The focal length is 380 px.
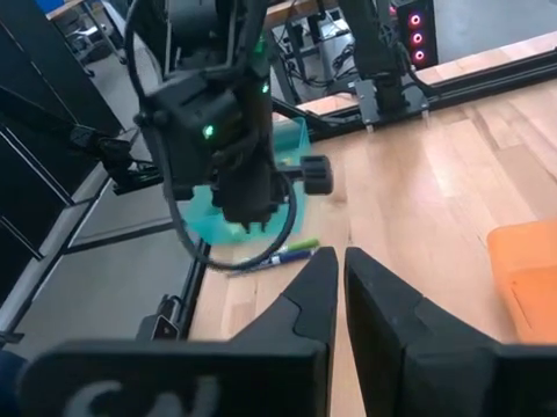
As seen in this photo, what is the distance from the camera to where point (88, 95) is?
12.003ft

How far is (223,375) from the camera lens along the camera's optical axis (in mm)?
35

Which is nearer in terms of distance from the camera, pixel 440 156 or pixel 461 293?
pixel 461 293

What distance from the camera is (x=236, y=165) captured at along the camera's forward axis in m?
0.34

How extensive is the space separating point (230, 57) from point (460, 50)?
9.877 feet

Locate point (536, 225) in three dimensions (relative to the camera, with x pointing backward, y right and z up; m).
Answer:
(-0.380, 0.274, -0.018)

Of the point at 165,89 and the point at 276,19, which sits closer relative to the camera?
the point at 165,89

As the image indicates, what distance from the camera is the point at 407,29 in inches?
103.98

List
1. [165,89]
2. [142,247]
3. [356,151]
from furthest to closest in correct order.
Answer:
[142,247] → [356,151] → [165,89]

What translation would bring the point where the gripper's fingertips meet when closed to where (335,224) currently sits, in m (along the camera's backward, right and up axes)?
(-0.468, 0.070, -0.005)

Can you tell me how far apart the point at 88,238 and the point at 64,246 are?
17.0 centimetres

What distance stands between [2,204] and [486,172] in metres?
2.78

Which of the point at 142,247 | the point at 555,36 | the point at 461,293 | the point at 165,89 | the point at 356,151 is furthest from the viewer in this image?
the point at 142,247

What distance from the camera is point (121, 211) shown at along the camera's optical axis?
8.891ft

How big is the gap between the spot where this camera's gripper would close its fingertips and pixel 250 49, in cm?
25.5

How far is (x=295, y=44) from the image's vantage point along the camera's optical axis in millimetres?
3370

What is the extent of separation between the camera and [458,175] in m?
0.56

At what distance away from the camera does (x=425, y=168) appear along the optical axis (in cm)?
59.4

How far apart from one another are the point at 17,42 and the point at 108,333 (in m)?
2.47

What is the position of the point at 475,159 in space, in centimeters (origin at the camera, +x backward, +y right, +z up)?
(-56.8, 30.7, 7.7)

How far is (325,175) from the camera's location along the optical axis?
1.401ft

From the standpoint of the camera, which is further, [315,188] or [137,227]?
[137,227]

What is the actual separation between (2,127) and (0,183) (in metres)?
0.41

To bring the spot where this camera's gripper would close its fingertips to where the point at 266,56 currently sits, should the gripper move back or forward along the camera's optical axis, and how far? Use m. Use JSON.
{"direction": "forward", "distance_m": 0.237}

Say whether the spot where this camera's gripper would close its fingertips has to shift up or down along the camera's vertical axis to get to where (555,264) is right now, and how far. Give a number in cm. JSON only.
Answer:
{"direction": "down", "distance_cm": 4.3}

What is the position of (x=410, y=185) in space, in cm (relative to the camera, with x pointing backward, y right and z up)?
(-57.7, 20.6, 3.5)

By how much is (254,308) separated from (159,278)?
1.60 meters
